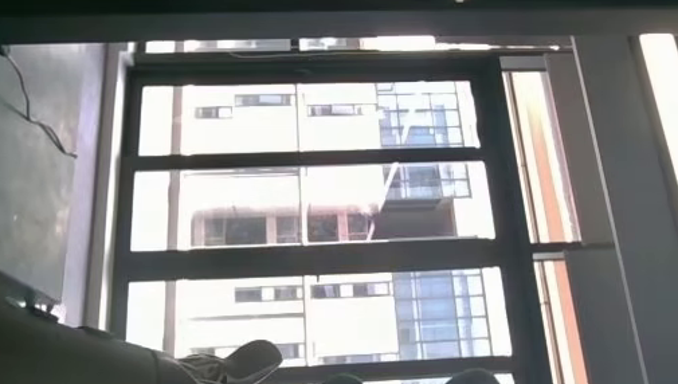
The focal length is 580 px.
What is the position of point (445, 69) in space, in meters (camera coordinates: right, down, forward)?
(0.552, -0.633, 3.060)

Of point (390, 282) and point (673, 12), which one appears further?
point (390, 282)

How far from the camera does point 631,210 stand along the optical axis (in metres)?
2.586

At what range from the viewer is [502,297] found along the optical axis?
2.613 m

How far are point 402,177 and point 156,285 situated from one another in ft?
4.184

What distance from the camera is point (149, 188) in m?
2.824

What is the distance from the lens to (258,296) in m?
2.644

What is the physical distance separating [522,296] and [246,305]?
1.264 m

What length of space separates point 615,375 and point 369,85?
1808mm

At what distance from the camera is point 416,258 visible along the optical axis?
2.696 m

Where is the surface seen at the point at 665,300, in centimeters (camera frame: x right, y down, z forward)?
(139.1, 46.0, 240.9)

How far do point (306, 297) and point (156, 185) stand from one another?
92.0cm

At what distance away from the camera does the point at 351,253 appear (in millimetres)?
2710

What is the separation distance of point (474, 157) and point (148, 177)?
1.610 m

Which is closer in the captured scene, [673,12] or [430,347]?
[673,12]

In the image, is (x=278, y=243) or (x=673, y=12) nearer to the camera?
(x=673, y=12)

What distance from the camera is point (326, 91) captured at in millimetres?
3050

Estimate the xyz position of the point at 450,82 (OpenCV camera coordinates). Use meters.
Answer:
(0.581, -0.565, 3.064)

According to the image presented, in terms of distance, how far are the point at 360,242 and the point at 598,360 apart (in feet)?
3.835

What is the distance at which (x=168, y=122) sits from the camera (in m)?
2.970

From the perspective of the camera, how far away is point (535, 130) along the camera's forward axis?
294.7 centimetres
